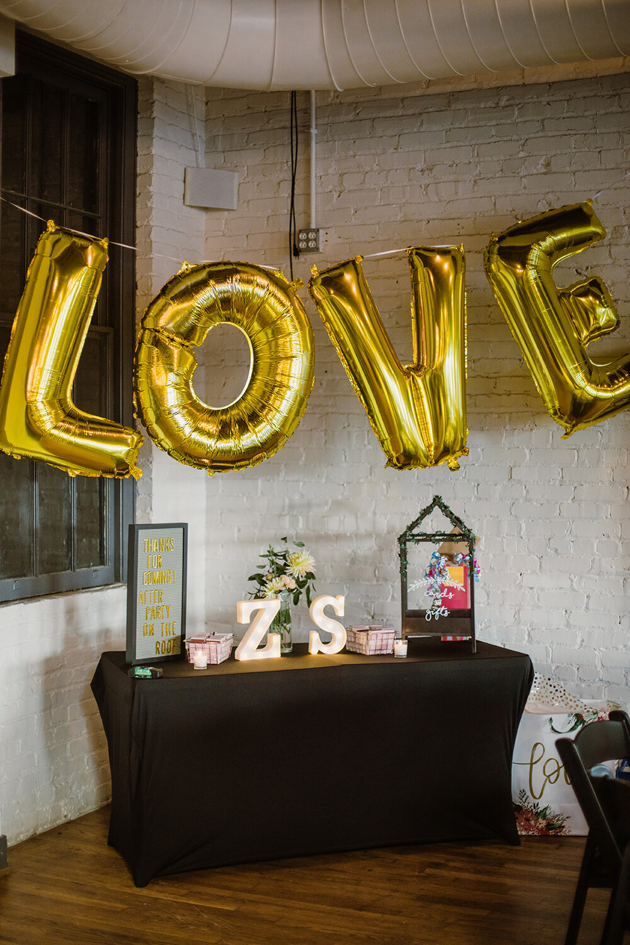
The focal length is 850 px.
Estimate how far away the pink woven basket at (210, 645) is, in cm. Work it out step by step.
Opposite edges: (185, 646), (232, 646)
Actual size ~ 16.0 cm
Size in the image = 232 - 185 = 47 px
Distance from the camera = focal length * actual size / size in the image = 850 * 16.0 / 47 = 289.4 cm
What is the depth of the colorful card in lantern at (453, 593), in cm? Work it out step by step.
Opposite edges: (454, 565), (455, 609)
Actual size ~ 16.0 cm
Size in the image = sqrt((455 - 454)**2 + (609 - 565)**2) = 44 px
Distance from the camera = focal length * actual size / size in the image = 850 * 16.0 / 44 = 309.1 cm
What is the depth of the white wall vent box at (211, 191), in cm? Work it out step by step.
Opposite edges: (184, 188), (237, 188)
Actual size ~ 22.9 cm
Size in the image = 237 - 184 = 53 px
Distance from the camera = focal length * actual size / size in the image = 850 * 22.9 / 53 = 367.3 cm
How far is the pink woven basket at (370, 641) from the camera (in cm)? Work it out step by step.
Opposite edges: (346, 639), (394, 639)
Actual size ~ 17.0 cm
Size in the image = 394 - 346 = 48 px
Distance from the camera = focal length * actual size / size in the image = 850 * 17.0 / 48 = 301.0 cm
